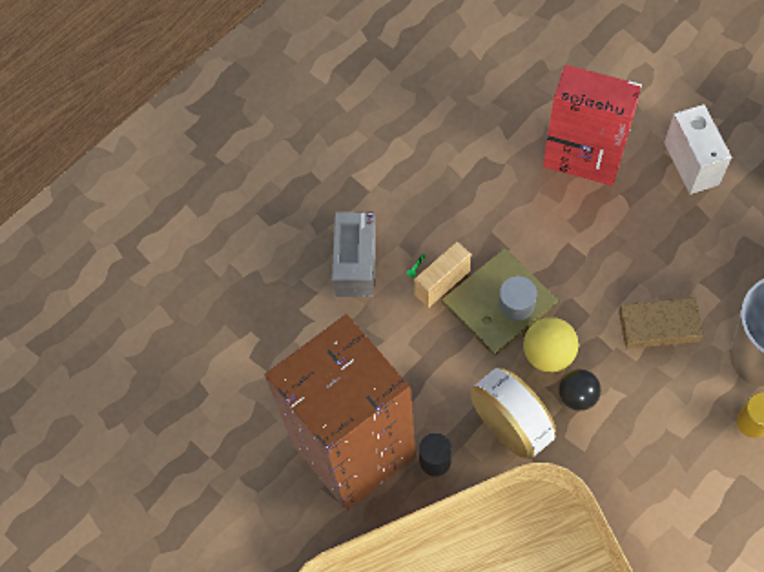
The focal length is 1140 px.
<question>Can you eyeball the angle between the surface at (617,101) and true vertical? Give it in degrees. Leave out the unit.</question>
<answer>89</answer>
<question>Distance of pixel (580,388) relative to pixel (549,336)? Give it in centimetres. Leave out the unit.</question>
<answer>6</answer>
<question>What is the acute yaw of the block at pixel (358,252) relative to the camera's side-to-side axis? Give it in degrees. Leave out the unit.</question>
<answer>88</answer>
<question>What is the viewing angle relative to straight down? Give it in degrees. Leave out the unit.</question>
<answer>25</answer>
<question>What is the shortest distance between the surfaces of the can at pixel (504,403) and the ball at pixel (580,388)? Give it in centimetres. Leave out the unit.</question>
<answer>3</answer>
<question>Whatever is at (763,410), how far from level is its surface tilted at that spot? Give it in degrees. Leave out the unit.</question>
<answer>1</answer>
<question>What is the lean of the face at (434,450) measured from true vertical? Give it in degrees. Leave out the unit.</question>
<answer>89</answer>
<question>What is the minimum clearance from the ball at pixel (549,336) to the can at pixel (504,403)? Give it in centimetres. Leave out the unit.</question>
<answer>4</answer>
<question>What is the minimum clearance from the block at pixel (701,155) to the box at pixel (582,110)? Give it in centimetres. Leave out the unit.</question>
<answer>5</answer>
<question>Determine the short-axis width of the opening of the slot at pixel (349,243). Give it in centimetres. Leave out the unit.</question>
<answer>2</answer>
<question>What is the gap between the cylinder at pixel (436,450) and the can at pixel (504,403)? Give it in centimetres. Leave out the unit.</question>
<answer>4</answer>
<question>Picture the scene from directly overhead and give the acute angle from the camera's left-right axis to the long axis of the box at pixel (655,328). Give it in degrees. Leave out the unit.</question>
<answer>5</answer>
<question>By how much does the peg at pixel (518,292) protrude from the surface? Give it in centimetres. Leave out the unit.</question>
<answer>3</answer>
